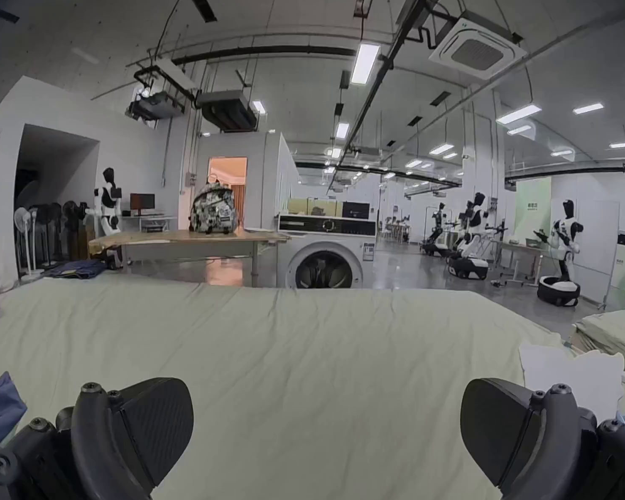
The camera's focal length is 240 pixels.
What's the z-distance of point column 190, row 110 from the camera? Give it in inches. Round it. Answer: 204 inches
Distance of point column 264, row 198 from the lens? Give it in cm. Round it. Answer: 629 centimetres
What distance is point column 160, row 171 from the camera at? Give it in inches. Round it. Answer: 209 inches
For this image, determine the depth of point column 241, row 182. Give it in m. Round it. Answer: 6.63 metres
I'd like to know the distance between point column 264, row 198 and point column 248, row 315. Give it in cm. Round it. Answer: 598 centimetres
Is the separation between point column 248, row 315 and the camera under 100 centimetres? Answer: Yes
